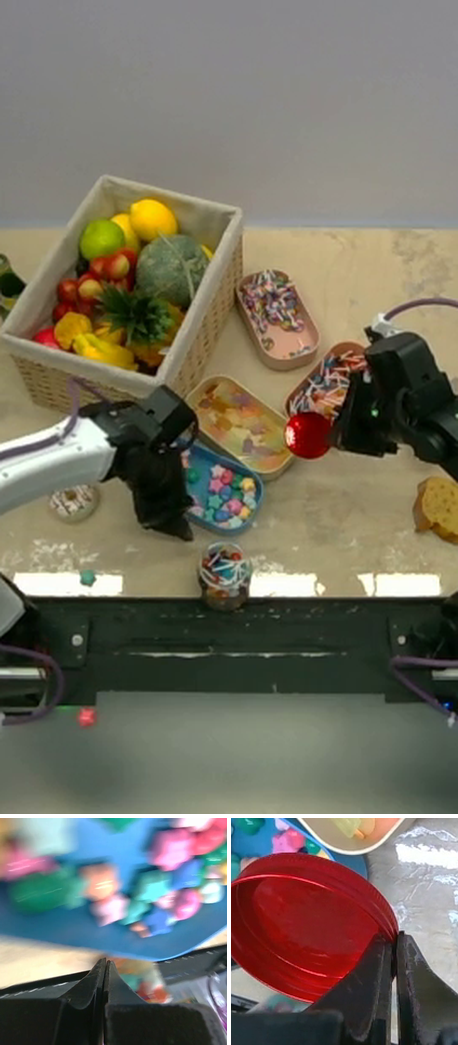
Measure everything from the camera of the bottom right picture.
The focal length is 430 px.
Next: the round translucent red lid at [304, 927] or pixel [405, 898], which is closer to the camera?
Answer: the round translucent red lid at [304, 927]
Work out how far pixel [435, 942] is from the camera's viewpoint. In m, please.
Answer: 0.310 meters
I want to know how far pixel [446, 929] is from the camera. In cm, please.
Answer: 30.2 centimeters
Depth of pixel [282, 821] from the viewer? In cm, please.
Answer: 31.7 centimeters
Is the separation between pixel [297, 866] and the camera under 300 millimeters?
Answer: yes
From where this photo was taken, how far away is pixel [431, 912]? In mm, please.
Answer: 303 millimeters
